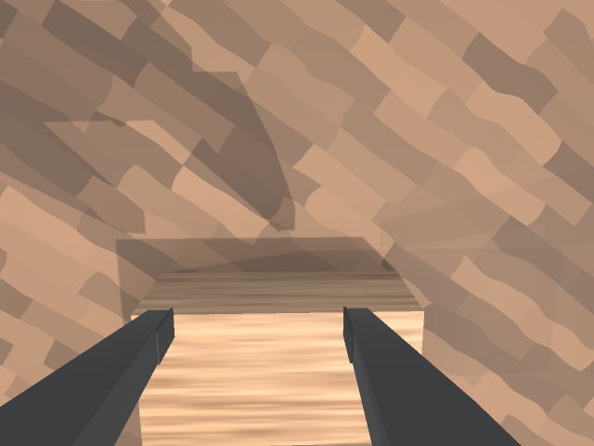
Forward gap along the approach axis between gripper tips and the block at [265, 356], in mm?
12 millimetres
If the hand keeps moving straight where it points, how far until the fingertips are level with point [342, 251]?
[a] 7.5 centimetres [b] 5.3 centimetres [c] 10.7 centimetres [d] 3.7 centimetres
[b] 5.3 centimetres
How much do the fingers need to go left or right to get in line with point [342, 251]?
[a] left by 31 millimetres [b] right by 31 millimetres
[b] right by 31 millimetres
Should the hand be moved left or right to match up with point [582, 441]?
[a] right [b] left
[a] right
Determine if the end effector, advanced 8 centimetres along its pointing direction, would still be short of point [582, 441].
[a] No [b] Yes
[a] No
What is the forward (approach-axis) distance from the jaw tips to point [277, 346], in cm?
1.2 centimetres
